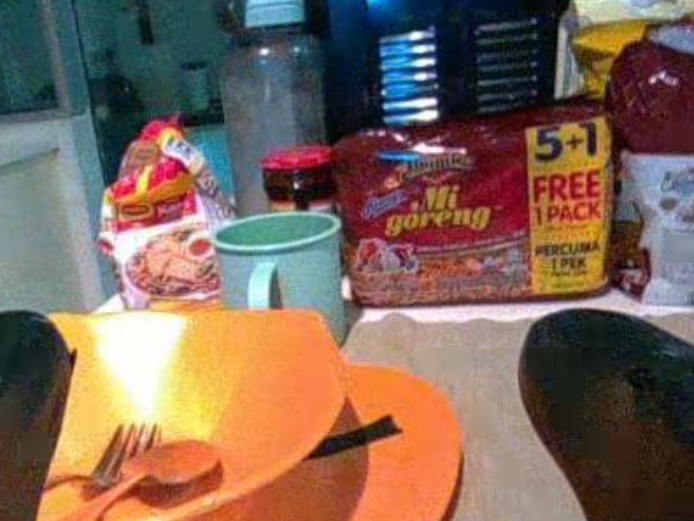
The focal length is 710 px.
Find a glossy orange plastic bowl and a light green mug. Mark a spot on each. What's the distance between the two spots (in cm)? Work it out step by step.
Glossy orange plastic bowl: pixel (251, 383), depth ≈ 32.4 cm
Light green mug: pixel (277, 256), depth ≈ 40.0 cm
Difference in the image plane ≈ 6.2 cm
Depth difference = 40.0 - 32.4 = 7.6 cm
Straight-line distance = √(difference in the image plane² + depth difference²) = √(6.2² + 7.6²) = 9.8 cm
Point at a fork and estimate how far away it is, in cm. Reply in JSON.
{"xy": [134, 439], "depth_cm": 33.1}
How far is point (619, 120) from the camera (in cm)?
42.9
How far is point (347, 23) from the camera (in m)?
0.62
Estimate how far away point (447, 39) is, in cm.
60.8
